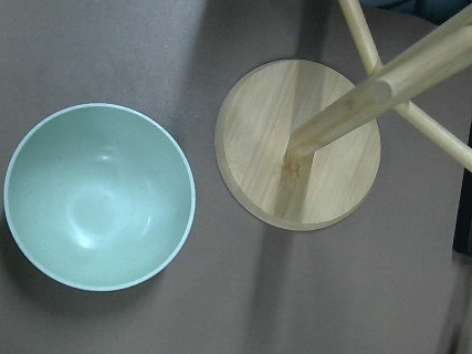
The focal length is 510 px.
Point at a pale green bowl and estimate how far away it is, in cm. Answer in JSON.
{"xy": [100, 195], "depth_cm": 40.9}
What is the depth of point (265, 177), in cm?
43.0
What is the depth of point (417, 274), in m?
0.451
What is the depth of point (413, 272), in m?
0.451
